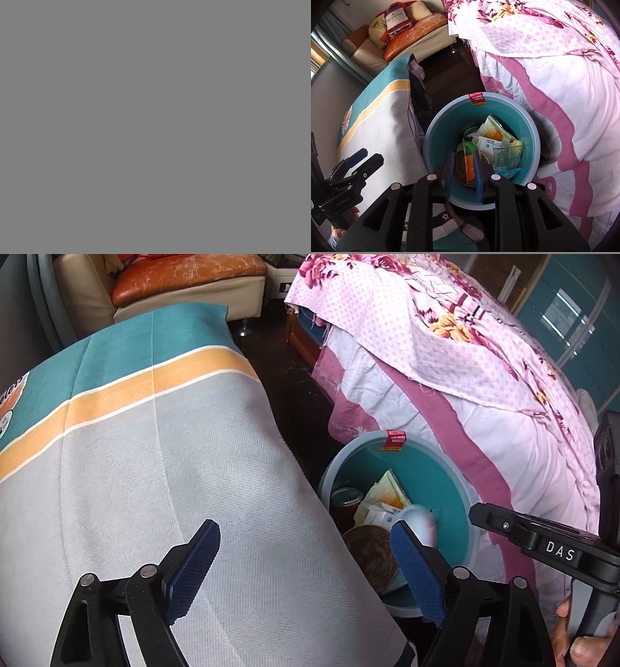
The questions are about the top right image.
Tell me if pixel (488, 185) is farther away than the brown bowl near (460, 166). No
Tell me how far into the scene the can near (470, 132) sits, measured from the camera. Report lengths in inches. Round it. 14in
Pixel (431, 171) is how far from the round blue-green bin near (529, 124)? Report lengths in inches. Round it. 8in
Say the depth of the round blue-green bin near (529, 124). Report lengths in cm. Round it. 20cm
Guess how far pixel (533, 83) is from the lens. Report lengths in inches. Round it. 7in
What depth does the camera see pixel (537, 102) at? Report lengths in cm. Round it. 20cm
